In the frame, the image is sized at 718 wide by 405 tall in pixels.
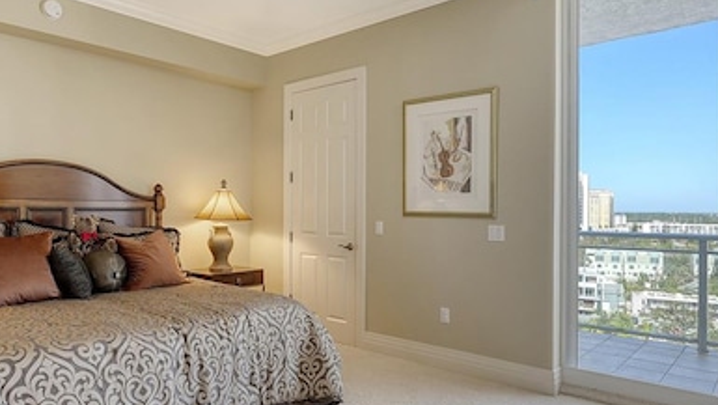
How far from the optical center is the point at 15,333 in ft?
6.89

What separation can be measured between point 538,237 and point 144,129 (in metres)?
3.32

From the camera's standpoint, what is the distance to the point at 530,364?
365 cm

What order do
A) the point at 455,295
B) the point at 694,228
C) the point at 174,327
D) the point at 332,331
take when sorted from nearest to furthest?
the point at 174,327 → the point at 694,228 → the point at 455,295 → the point at 332,331

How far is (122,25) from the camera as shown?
3931 millimetres

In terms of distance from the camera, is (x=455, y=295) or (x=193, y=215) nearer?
(x=455, y=295)

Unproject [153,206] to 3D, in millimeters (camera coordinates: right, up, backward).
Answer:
(-1826, -32, -4360)

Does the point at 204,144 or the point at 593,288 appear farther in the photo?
the point at 204,144

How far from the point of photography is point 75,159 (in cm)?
389

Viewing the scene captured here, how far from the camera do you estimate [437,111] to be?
13.4 feet

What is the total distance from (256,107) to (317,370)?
3193 mm

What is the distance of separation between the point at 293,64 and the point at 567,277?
3067 mm

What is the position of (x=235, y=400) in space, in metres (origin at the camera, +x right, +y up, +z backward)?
(-0.66, -1.04, -2.65)

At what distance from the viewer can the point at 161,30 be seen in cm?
421

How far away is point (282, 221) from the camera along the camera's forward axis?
5.08m

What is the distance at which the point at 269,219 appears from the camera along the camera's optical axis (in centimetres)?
521

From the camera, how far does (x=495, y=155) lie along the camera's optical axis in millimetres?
3820

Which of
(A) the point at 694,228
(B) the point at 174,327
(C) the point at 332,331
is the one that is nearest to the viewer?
(B) the point at 174,327

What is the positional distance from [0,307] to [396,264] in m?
2.82

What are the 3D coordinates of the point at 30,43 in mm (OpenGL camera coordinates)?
(-2494, 1205, -3619)

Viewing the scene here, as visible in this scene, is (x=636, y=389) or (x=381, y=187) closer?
(x=636, y=389)

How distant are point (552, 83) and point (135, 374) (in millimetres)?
3082

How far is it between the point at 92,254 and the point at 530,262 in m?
2.94
